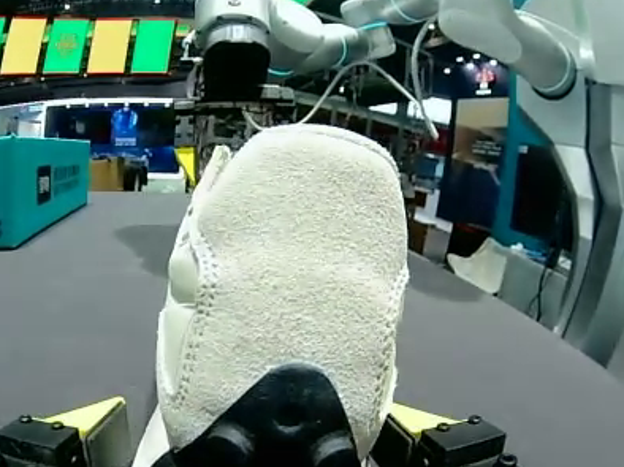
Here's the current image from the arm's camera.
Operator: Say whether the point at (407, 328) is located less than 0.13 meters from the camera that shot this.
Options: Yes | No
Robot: No
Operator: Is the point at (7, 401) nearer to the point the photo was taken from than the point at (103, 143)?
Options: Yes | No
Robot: Yes
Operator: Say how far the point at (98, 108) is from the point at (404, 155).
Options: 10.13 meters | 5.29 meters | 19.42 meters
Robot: 5.29 meters
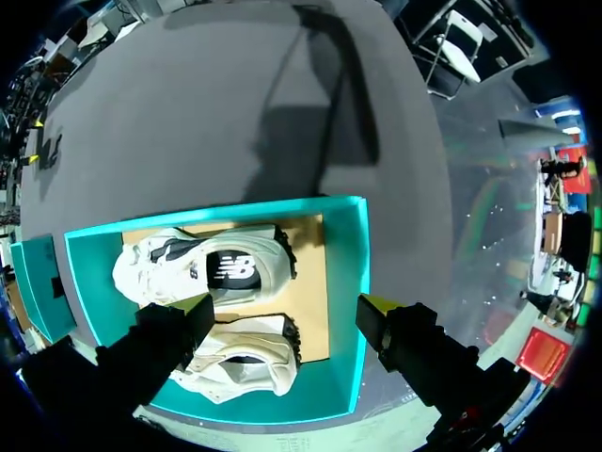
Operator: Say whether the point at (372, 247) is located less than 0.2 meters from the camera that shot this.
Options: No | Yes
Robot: No
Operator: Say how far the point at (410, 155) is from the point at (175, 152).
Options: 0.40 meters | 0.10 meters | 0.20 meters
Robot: 0.40 meters
